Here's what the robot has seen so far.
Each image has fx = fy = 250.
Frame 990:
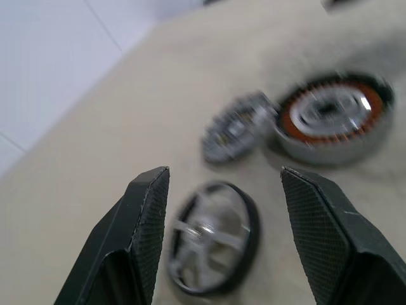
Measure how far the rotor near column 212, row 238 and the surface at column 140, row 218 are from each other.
I'd say 0.132 metres.
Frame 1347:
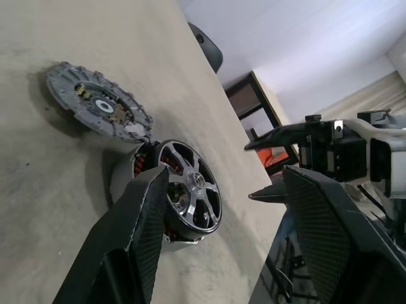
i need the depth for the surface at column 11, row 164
The depth is 0.135 metres.
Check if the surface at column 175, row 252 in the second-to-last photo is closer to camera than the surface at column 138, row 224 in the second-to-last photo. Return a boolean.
false
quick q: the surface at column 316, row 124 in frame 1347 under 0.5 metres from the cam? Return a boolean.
true
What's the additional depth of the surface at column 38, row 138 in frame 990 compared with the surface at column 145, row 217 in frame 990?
I'd say 0.587 metres.
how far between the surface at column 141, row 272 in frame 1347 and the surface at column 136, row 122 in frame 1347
approx 0.166 metres
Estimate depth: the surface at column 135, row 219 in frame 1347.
I'd say 0.066 metres.
